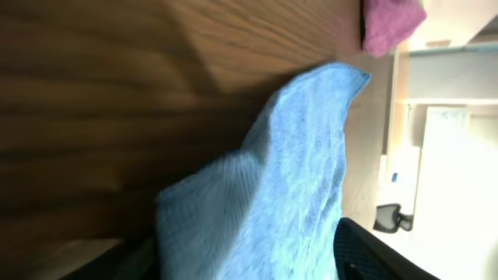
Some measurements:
| the cloth at x=296, y=179 horizontal side vs hand | Right. |
| fingertip approach offset of the cloth at x=296, y=179 | 3.6 inches. |
